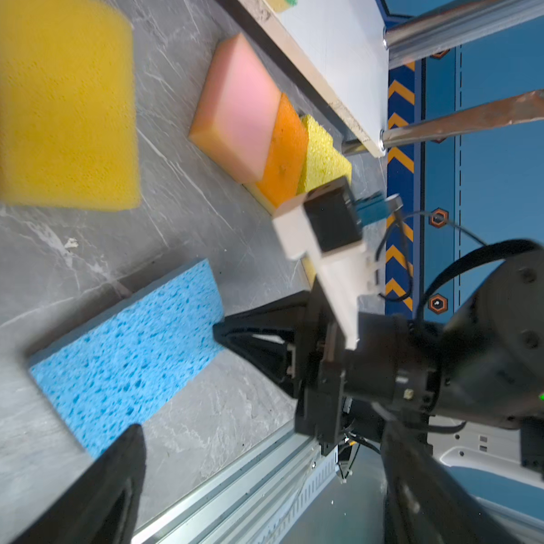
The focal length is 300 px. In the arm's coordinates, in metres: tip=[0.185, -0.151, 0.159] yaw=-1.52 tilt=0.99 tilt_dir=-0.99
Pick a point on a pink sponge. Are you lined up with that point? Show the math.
Pink sponge: at (238, 106)
Where the gripper would land if lowered straight down: (73, 360)
Offset right in the picture ≈ 0.129 m
Offset up in the picture ≈ 0.178 m
Picture right, in the arm's axes = (cos(yaw), sin(yaw)) = (cos(-1.52), sin(-1.52)) = (0.051, -0.999)
Picture up, in the arm's axes = (-sin(yaw), cos(yaw)) = (0.999, 0.051)
Move = offset right × picture right + offset up × picture up = 0.129 × (0.051, -0.999) + 0.178 × (0.999, 0.051) = (0.184, -0.120) m
New position = tip + move = (0.185, -0.151) + (0.184, -0.120) = (0.369, -0.271) m
Length of the move = √(0.184² + (-0.120)²) = 0.220 m
Lined up (within 0.02 m)? 0.220 ≥ 0.02, so no
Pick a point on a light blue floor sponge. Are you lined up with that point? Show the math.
Light blue floor sponge: at (117, 367)
Where the gripper would land if lowered straight down: (73, 360)
Offset right in the picture ≈ 0.025 m
Offset up in the picture ≈ -0.010 m
Picture right, in the arm's axes = (cos(yaw), sin(yaw)) = (cos(-1.52), sin(-1.52)) = (0.051, -0.999)
Picture up, in the arm's axes = (-sin(yaw), cos(yaw)) = (0.999, 0.051)
Move = offset right × picture right + offset up × picture up = 0.025 × (0.051, -0.999) + (-0.010) × (0.999, 0.051) = (-0.009, -0.025) m
New position = tip + move = (0.185, -0.151) + (-0.009, -0.025) = (0.176, -0.176) m
Length of the move = √((-0.009)² + (-0.025)²) = 0.027 m
Lined up (within 0.02 m)? 0.027 ≥ 0.02, so no
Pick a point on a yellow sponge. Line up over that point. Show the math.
Yellow sponge: at (56, 50)
Where the gripper would land if lowered straight down: (73, 360)
Offset right in the picture ≈ -0.008 m
Offset up in the picture ≈ 0.156 m
Picture right, in the arm's axes = (cos(yaw), sin(yaw)) = (cos(-1.52), sin(-1.52)) = (0.051, -0.999)
Picture up, in the arm's axes = (-sin(yaw), cos(yaw)) = (0.999, 0.051)
Move = offset right × picture right + offset up × picture up = -0.008 × (0.051, -0.999) + 0.156 × (0.999, 0.051) = (0.155, 0.016) m
New position = tip + move = (0.185, -0.151) + (0.155, 0.016) = (0.340, -0.135) m
Length of the move = √(0.155² + 0.016²) = 0.156 m
Already lined up (within 0.02 m)? 0.156 ≥ 0.02, so no
